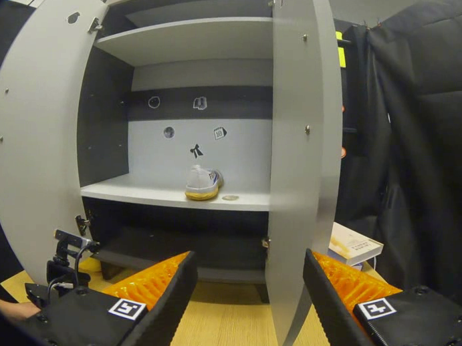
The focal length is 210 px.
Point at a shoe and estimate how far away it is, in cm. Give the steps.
Pixel: (204, 185)
Endpoints: (187, 180), (218, 188)
Size in the image = √((218 − 187)² + (188 − 180)²) = 32 px
True size ≈ 6.6 cm
Depth = focal length × true size / size in the image = 210 × 6.6 / 32 = 43.3 cm
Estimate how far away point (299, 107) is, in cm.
20.2
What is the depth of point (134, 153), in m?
0.658
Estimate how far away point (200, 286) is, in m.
0.495
